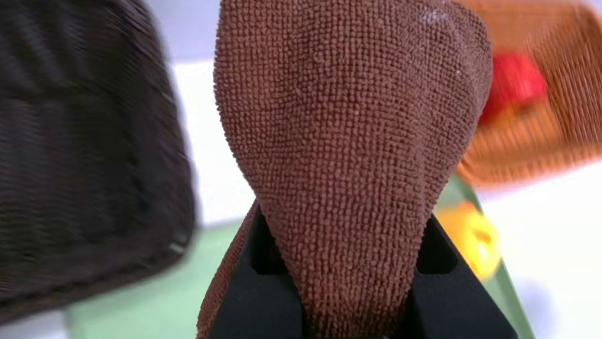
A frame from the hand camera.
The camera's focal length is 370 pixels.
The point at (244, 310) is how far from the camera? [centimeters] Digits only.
6.9

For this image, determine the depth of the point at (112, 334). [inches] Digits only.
10.6

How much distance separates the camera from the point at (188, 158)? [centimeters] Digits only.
22.6

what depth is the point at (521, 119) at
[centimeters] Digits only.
45.0

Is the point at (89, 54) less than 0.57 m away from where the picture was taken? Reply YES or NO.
YES.

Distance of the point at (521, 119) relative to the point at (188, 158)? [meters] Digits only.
0.413

